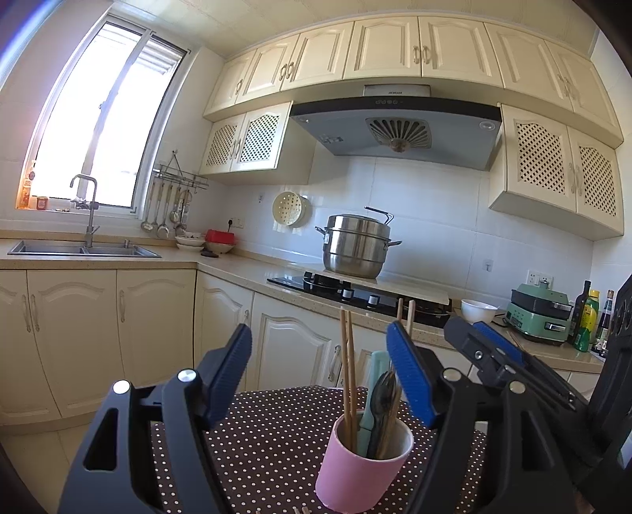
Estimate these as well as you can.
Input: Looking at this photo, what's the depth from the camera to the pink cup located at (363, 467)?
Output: 14.5 cm
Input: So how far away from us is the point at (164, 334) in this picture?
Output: 95.2 cm
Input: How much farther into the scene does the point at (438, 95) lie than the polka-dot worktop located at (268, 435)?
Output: 52.4 cm
